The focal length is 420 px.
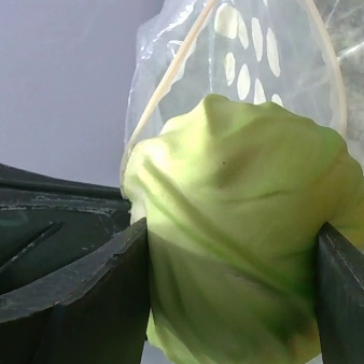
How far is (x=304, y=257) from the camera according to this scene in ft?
0.404

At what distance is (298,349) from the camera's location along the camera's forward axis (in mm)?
127

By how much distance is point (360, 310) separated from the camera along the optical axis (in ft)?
0.244

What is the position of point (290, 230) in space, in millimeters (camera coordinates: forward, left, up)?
(120, -31, -14)

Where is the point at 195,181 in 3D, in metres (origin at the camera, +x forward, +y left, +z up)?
(0.121, -0.004, 0.000)

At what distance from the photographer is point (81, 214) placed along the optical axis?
183 mm

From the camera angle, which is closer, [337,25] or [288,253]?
[288,253]

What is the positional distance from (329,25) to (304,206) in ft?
0.852

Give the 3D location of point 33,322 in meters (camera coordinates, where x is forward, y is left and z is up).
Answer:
(0.069, 0.022, -0.021)

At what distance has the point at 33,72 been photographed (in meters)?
0.654

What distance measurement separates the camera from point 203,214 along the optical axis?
0.120 metres

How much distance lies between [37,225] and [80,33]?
0.532 meters

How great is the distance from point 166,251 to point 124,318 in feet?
0.073

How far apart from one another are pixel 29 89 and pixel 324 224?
2.022 ft

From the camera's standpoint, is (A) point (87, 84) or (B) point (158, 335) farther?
(A) point (87, 84)

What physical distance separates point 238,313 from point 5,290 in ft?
0.388

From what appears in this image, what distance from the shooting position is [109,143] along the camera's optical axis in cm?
74.5

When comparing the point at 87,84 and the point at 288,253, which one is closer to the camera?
the point at 288,253

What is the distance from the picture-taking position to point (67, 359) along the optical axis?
0.080 m

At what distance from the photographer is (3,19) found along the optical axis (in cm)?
61.1

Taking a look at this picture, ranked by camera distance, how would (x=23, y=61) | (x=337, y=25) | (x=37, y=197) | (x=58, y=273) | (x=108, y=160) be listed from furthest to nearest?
(x=108, y=160) > (x=23, y=61) > (x=337, y=25) > (x=37, y=197) > (x=58, y=273)

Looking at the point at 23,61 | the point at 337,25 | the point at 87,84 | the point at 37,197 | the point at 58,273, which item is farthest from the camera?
the point at 87,84

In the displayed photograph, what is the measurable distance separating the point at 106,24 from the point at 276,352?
623 millimetres
